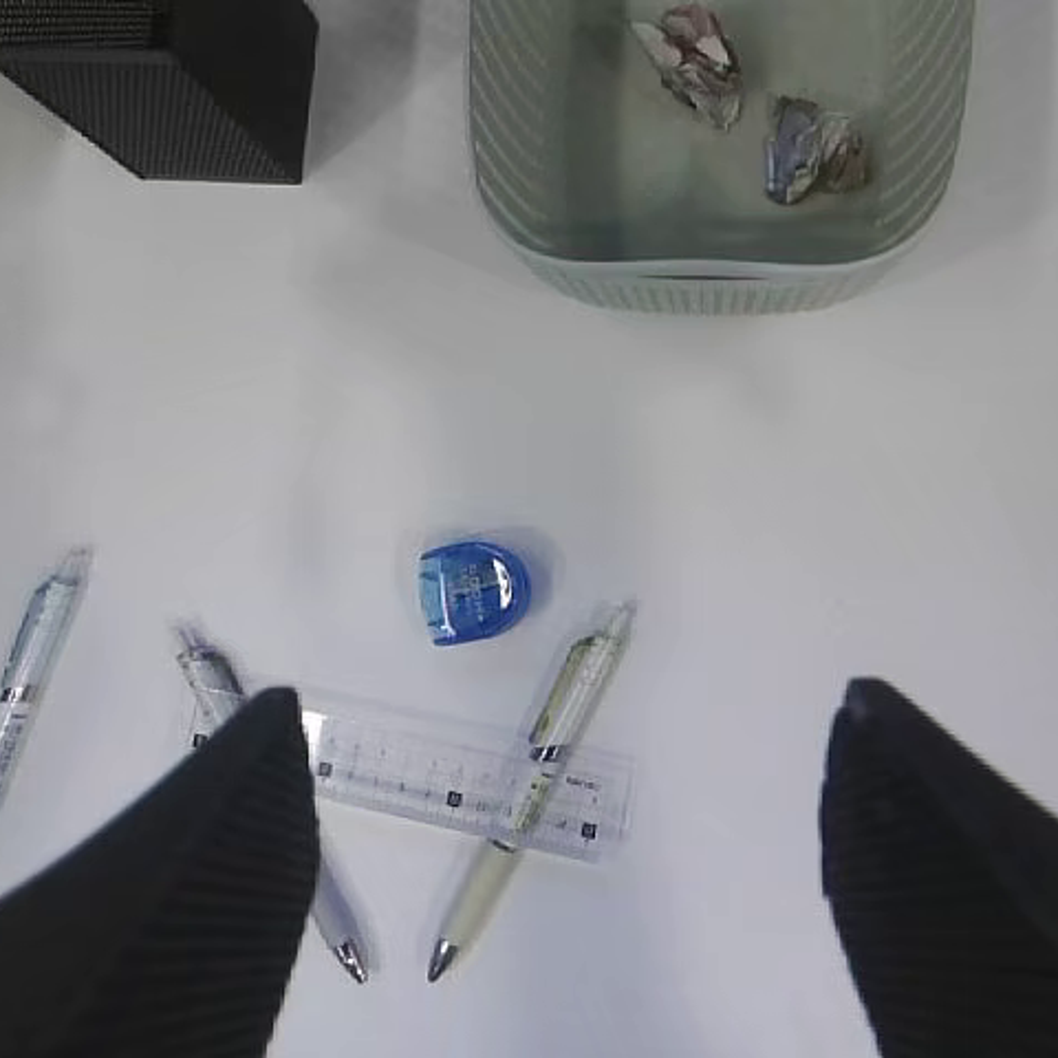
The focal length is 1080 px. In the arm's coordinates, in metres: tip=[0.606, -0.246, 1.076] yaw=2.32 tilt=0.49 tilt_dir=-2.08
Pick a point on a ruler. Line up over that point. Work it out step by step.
Ruler: at (382, 759)
Going straight down, the gripper lands at: (667, 581)
Error right in the picture ≈ -0.108 m
Error up in the picture ≈ -0.068 m
Picture right, in the arm's axes = (cos(yaw), sin(yaw)) = (cos(2.32), sin(2.32)) = (-0.681, 0.732)
Picture up, in the arm's axes = (-sin(yaw), cos(yaw)) = (-0.732, -0.681)
Move = error right × picture right + error up × picture up = -0.108 × (-0.681, 0.732) + (-0.068) × (-0.732, -0.681) = (0.123, -0.033) m
Target = tip + move = (0.606, -0.246) + (0.123, -0.033) = (0.729, -0.279) m
Length of the move = √(0.123² + (-0.033)²) = 0.127 m
Lined up before the move (within 0.02 m)? 0.127 ≥ 0.02, so no
